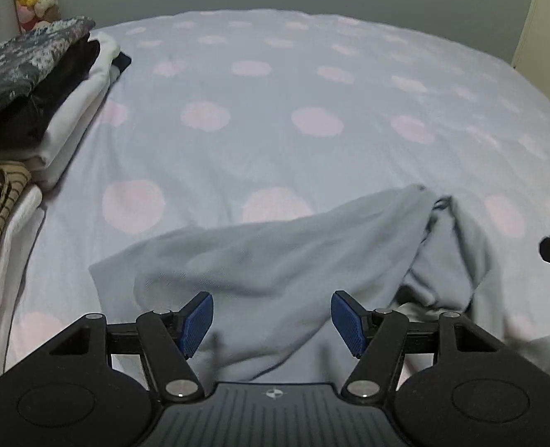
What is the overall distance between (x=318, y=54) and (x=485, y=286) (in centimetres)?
55.0

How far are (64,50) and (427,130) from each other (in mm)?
532

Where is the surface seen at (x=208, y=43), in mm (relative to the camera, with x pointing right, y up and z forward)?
(-143, 389, 575)

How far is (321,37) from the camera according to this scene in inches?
25.65

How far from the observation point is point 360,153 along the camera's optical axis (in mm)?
365

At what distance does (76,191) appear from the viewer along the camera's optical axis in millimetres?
293

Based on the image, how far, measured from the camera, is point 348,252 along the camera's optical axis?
0.743 feet

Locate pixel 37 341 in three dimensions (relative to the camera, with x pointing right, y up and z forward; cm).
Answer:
(-20.4, -10.2, 19.2)

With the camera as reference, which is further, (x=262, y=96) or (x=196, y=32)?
(x=196, y=32)

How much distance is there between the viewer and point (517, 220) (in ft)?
1.041

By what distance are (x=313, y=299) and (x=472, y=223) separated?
0.163 m

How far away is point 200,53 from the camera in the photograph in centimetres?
53.5

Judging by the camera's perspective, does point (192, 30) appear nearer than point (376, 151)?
No

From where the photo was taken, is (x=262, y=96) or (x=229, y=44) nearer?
(x=262, y=96)

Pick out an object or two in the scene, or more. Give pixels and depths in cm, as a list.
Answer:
- crumpled light grey soft garment [293, 255]: 22.8 cm

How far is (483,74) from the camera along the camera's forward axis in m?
0.662

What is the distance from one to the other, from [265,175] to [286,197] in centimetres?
3.7

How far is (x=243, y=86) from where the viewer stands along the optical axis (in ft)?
1.471
